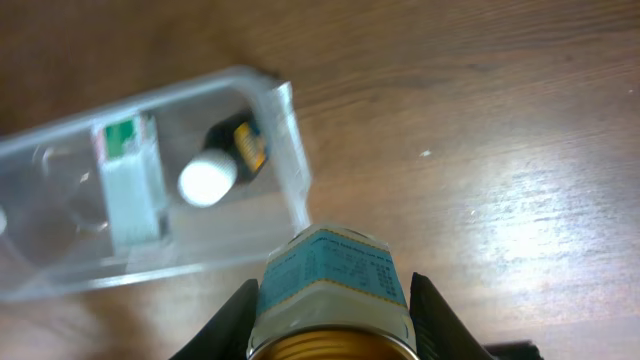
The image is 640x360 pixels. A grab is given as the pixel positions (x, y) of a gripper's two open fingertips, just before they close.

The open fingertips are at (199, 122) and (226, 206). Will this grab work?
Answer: Yes

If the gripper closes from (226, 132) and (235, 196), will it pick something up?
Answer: Yes

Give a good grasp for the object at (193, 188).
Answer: [[194, 137], [246, 192]]

